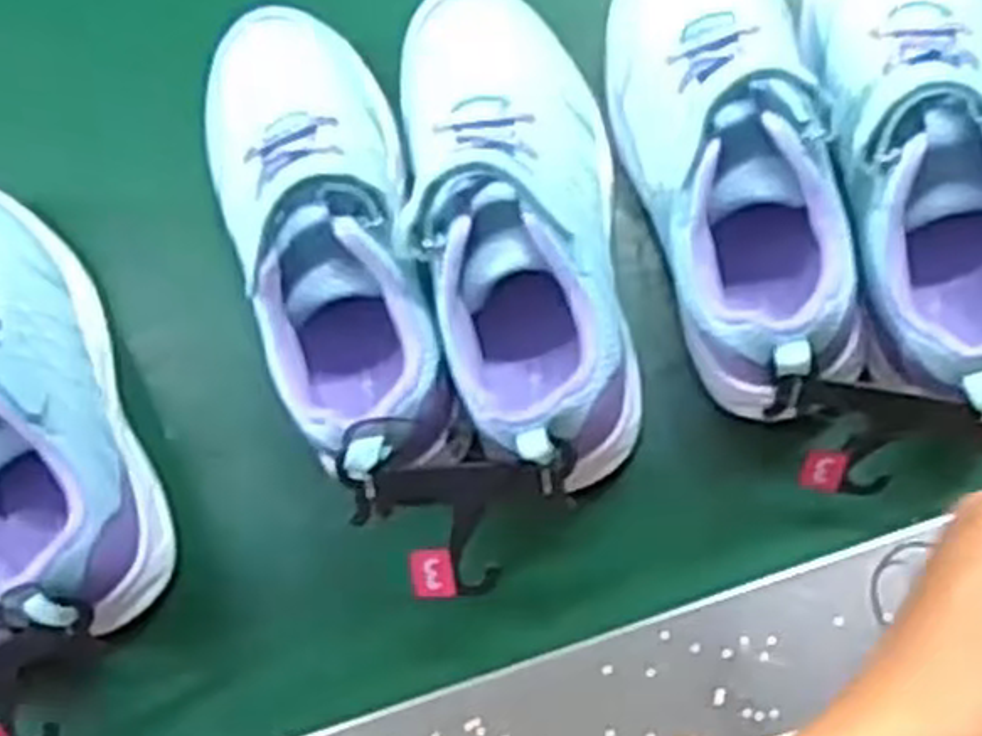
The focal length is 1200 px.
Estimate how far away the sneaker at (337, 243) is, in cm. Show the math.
Edges: (255, 9), (367, 482)
Real size across the line of sight ≈ 22.6 cm
Apparent size = √((367 − 255)² + (482 − 9)²) = 486 px
Depth = focal length × real size / apparent size = 1200 × 22.6 / 486 = 55.8 cm
